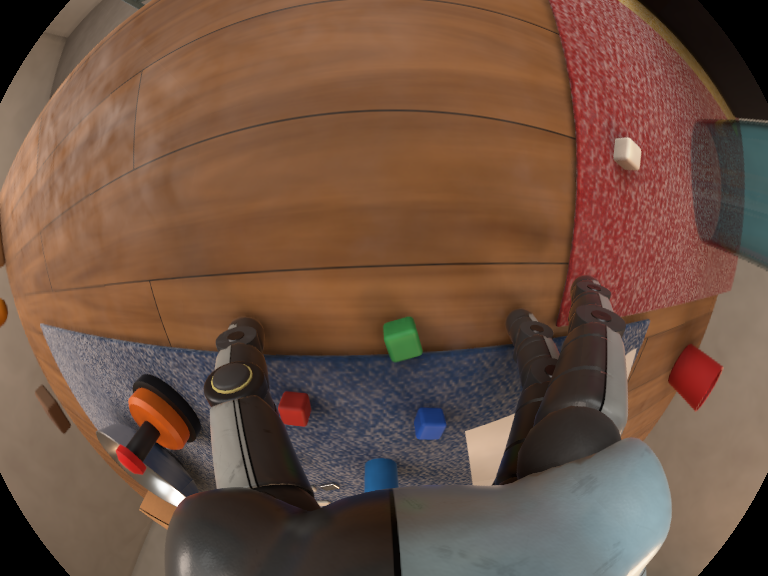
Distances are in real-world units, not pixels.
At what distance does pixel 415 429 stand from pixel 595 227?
203 mm

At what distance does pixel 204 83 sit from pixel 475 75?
172 millimetres

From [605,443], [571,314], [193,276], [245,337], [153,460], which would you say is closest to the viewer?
[605,443]

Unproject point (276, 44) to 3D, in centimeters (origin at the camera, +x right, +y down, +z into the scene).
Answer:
(-6.5, -14.8, 9.6)

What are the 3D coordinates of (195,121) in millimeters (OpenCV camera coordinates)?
(-122, -108, 109)

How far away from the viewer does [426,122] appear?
4.73 inches

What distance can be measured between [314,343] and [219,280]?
0.079 metres

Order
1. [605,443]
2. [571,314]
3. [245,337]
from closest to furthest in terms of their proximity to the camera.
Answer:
1. [605,443]
2. [571,314]
3. [245,337]

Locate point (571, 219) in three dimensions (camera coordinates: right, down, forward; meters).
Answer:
(0.130, -0.047, 0.140)

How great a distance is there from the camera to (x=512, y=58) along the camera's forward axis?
10.2 centimetres

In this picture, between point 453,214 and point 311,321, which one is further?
point 311,321

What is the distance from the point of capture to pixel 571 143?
12.1 centimetres

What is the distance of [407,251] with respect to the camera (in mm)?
146

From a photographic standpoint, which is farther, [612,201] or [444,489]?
[612,201]

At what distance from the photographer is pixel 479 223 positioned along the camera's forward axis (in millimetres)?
141

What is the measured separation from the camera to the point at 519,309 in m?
0.155

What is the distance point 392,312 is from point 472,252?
6.2 cm

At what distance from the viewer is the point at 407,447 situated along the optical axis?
20.2 centimetres

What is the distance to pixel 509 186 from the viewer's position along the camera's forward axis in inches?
5.25

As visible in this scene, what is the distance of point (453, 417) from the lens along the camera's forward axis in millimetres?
189

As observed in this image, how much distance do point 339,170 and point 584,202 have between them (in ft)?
0.529

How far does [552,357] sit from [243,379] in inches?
5.41
